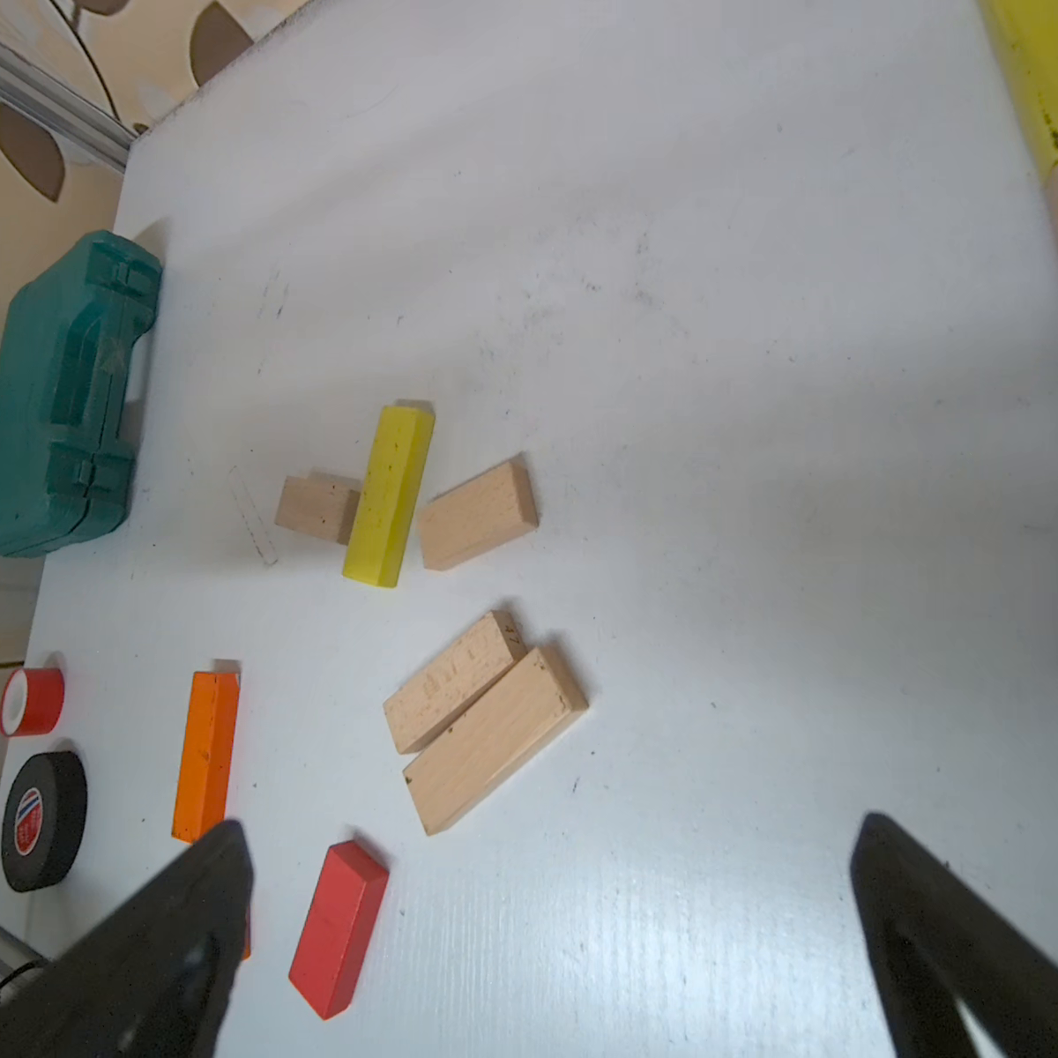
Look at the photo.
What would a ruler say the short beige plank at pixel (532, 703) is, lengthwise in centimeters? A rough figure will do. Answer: approximately 9 cm
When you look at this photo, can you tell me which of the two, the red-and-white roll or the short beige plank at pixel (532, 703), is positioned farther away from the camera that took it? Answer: the red-and-white roll
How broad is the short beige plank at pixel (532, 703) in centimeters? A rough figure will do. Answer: approximately 3 cm
